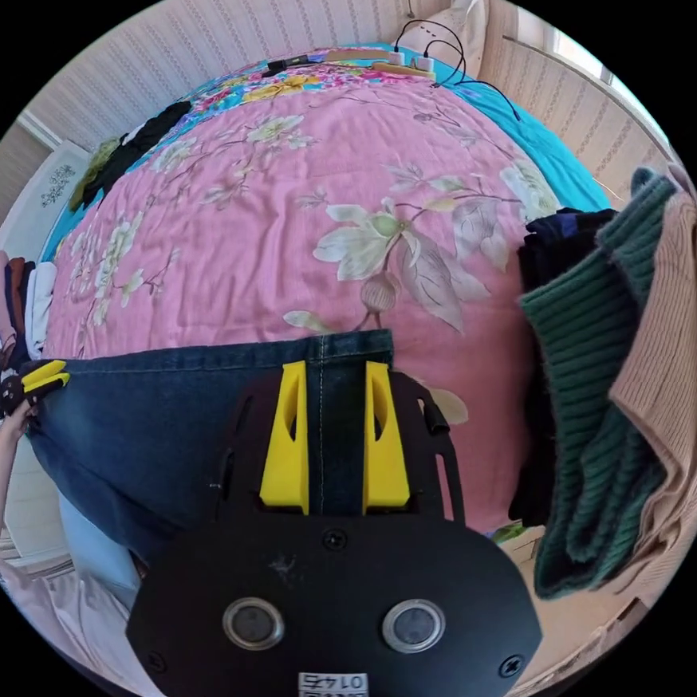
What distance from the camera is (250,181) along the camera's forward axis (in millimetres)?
198

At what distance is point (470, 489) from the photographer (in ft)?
0.393

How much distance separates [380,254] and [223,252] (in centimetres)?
13.8

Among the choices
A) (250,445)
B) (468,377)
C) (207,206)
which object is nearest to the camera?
(250,445)

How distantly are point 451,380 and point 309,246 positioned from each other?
5.72 inches

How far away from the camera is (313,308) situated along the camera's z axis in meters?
0.159

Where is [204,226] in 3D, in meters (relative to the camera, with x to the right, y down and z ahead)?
(-0.149, -0.132, 0.189)

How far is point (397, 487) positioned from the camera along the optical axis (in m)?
0.060

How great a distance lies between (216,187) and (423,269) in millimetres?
256

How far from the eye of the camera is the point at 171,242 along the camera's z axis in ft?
0.629

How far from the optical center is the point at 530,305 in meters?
0.103

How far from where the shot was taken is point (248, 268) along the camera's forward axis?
0.553ft

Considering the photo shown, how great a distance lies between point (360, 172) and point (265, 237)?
11.9 cm

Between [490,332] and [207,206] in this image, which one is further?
[207,206]

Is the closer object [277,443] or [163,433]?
[277,443]

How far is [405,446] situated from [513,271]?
17.2 centimetres

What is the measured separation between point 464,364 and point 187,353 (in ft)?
0.698

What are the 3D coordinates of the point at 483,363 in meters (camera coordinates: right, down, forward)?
(0.093, 0.009, 0.139)

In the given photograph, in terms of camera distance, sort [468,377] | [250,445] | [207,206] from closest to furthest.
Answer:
[250,445] < [468,377] < [207,206]

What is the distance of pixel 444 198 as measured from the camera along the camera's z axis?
17.0 centimetres

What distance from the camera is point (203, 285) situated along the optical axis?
170 millimetres

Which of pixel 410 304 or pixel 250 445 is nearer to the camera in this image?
pixel 250 445

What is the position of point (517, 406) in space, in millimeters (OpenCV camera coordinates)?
(121, 38, 130)
